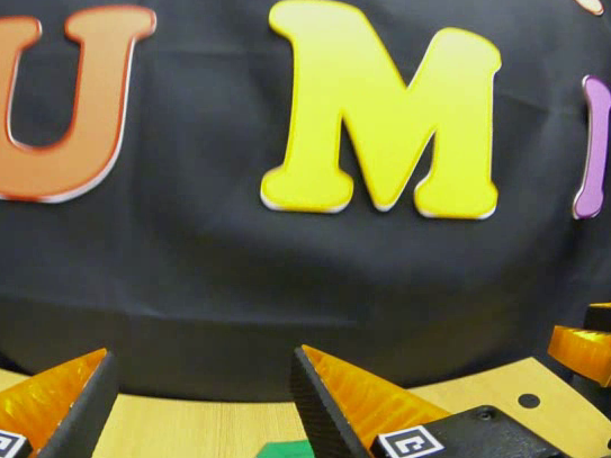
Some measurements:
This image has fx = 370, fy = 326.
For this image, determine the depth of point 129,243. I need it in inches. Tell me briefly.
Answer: 15.1 in or so.
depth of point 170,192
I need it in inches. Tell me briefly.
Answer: I'd estimate 15.1 in.
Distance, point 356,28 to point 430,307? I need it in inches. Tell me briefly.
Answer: Around 16.9 in, point to point.
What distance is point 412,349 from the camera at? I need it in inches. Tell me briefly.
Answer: 19.8 in from the camera.
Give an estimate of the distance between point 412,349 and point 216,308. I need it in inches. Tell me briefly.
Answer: They're about 11.8 in apart.
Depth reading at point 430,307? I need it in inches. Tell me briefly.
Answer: Approximately 19.1 in.
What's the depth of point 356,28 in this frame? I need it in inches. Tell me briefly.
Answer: 15.3 in or so.
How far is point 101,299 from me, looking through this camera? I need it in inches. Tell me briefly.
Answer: It's 15.2 in away.
